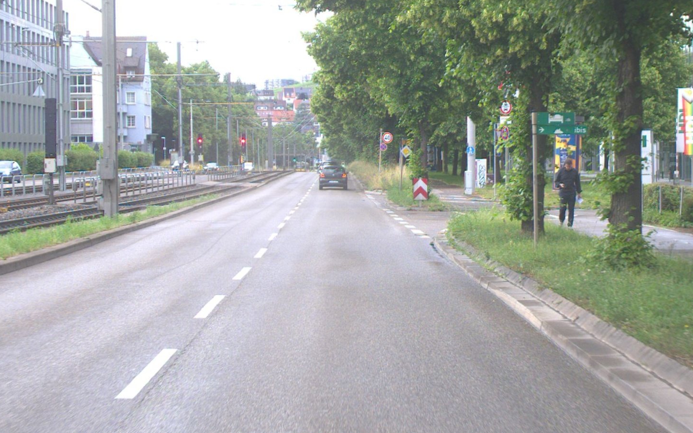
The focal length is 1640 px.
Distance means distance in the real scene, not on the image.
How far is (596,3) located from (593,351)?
6.03 meters

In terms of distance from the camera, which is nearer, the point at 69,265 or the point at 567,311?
the point at 567,311

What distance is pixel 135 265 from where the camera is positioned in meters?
25.2

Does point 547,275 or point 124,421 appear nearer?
point 124,421

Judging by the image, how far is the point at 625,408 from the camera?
1056 centimetres

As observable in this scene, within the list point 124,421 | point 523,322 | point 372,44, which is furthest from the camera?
point 372,44

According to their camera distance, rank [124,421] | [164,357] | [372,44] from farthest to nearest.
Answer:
[372,44] > [164,357] > [124,421]

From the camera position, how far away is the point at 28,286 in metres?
21.0

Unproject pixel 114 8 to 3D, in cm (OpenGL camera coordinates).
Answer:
(-579, 516, -4089)

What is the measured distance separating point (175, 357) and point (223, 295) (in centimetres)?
609

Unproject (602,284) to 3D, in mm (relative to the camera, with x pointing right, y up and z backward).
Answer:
(2734, -724, -17487)

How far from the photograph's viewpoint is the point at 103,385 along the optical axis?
1168 cm

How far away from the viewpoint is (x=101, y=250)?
29.4 metres

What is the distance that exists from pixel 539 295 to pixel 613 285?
1.57 meters

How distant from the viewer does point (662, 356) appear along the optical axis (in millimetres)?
12077

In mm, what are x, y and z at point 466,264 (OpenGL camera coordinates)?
(1996, -789, -27185)

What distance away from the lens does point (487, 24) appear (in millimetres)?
27383

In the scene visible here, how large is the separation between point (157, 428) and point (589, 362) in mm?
4622

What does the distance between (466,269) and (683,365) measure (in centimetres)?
1422

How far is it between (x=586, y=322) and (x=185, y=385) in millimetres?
5168

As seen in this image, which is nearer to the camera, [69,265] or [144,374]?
[144,374]

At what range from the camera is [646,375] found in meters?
11.7

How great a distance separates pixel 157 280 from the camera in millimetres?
22039
